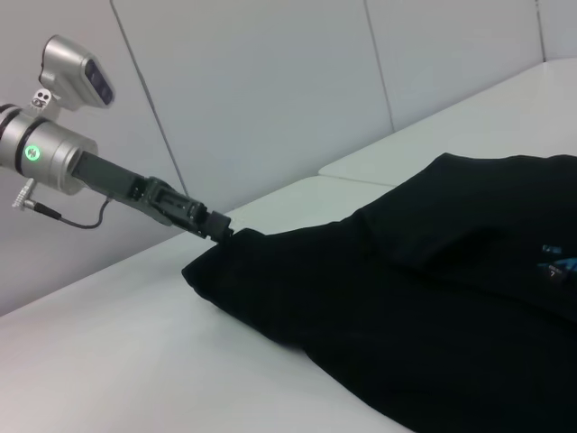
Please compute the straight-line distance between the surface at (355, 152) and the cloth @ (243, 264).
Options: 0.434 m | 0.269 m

0.434 m

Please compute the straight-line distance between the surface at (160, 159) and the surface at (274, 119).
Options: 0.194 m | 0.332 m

0.194 m

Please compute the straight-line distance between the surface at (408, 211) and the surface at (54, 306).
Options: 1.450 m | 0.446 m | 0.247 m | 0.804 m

0.446 m

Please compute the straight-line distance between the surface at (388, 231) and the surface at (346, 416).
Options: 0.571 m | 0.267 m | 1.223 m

0.267 m

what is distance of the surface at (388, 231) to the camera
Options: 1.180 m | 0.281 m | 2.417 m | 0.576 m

0.576 m

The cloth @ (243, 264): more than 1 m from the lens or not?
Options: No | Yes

No

